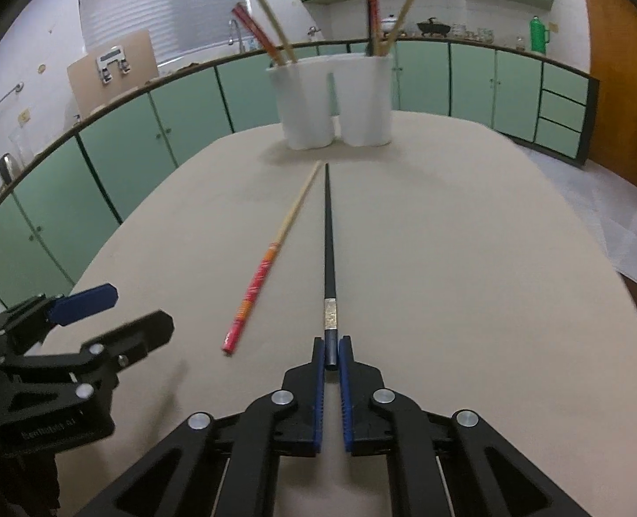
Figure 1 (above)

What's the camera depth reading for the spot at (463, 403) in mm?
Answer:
97
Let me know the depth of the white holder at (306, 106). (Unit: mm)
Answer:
295
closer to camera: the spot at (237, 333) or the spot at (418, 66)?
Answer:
spot at (237, 333)
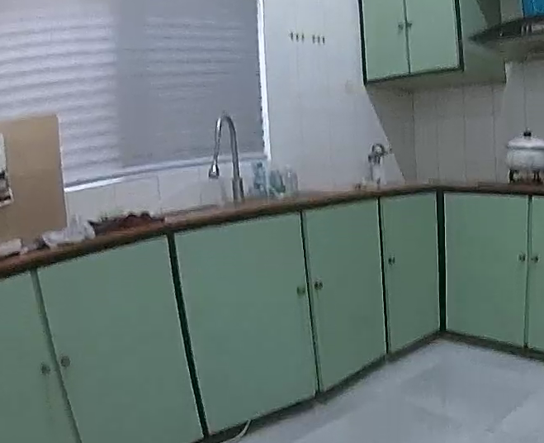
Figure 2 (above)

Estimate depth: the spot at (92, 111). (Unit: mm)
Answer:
1921
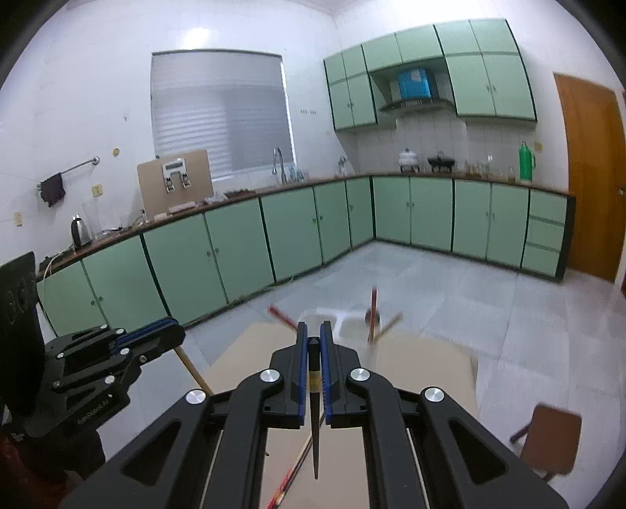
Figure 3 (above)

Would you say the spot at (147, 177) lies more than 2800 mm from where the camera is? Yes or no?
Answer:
No.
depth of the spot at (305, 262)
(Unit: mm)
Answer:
2066
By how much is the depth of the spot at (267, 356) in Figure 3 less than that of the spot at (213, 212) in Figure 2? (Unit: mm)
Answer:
1154
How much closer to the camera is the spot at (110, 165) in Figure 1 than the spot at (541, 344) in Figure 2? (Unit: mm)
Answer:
959
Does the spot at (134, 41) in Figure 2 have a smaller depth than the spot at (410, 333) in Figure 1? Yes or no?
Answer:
No.
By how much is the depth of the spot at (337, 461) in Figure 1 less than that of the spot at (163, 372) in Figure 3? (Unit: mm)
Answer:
1013
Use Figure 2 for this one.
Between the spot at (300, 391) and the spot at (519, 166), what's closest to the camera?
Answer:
spot at (300, 391)
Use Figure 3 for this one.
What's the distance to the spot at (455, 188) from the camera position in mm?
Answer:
1800
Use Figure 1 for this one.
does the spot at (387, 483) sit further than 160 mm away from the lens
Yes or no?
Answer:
No.
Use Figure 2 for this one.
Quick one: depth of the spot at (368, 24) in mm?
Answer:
2703
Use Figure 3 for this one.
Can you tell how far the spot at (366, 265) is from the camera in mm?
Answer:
2151
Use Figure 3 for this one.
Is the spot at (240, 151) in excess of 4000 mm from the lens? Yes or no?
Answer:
No.
